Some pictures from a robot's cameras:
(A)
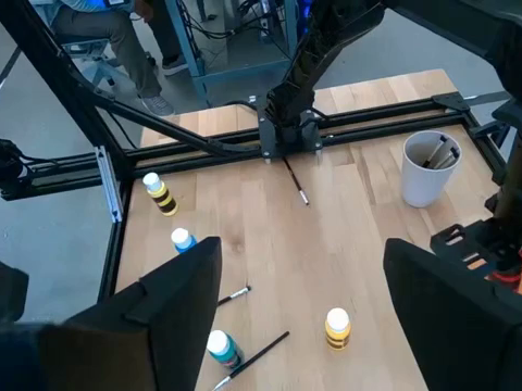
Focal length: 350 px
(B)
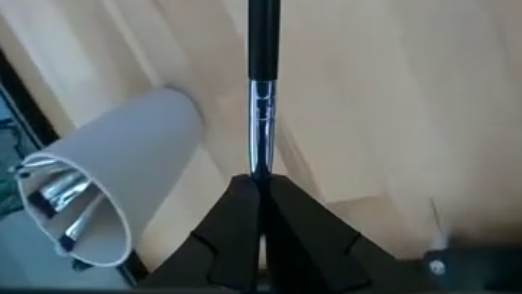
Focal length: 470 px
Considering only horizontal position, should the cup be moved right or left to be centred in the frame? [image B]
right

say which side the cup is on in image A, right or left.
right

